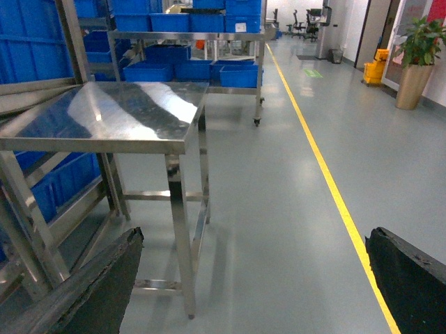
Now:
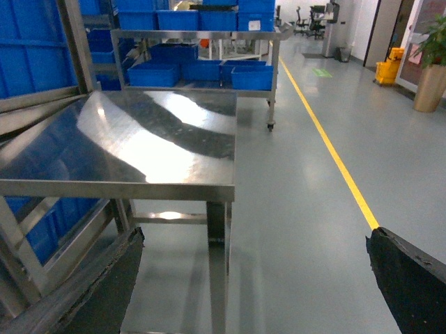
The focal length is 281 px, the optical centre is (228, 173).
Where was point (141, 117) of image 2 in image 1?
[124, 100]
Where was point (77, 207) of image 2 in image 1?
[74, 184]
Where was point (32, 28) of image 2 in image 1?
[36, 28]
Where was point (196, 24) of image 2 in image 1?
[186, 26]
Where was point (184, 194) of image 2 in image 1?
[147, 148]
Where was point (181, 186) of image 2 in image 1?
[145, 142]
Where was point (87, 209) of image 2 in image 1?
[82, 186]
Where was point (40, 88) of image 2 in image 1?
[42, 77]
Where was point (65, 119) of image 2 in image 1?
[62, 101]
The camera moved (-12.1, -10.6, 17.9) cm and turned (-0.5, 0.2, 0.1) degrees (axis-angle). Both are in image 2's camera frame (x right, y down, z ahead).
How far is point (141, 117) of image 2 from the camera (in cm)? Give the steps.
In image 1: (124, 100)
Lens distortion: small
Corrected for the turn = (124, 100) rotated by (0.5, -0.2, -0.1) degrees = (123, 97)
Parallax in y = 97 - 117 = -20 px
Pixels from centre = 97 - 173 = -76 px
Depth = (focal length * move down - pixels from centre * move ahead) / parallax = (281 * (-10.6) - (-76) * 17.9) / (-20) = (-2978.6 - (-1360.4)) / (-20) = -1618.2 / (-20) = 80.9 cm
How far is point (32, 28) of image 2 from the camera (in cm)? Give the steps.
In image 1: (36, 28)
Lens distortion: small
Corrected for the turn = (36, 28) rotated by (0.5, -0.2, -0.1) degrees = (33, 25)
Parallax in y = 25 - 28 = -3 px, too small to triangulate
Depth ≈ 84.5 cm
